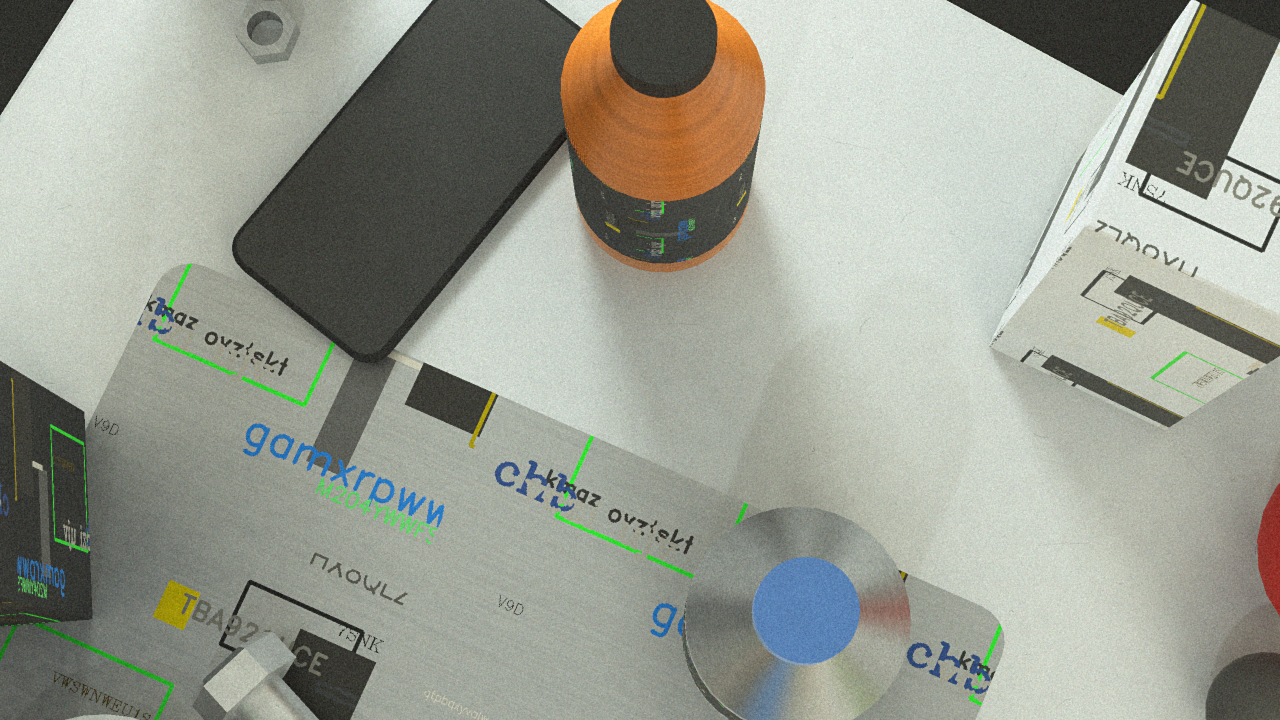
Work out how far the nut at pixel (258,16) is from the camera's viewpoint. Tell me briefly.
I'd estimate 0.821 meters.
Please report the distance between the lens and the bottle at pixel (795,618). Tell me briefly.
0.654 meters from the camera.
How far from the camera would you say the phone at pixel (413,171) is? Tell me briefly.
Looks like 0.809 meters.
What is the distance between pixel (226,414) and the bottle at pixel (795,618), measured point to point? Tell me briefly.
Looks like 0.245 meters.
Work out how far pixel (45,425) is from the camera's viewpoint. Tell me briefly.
Roughly 0.748 meters from the viewpoint.
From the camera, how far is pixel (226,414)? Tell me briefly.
Its depth is about 0.803 meters.
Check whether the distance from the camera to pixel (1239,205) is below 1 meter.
yes
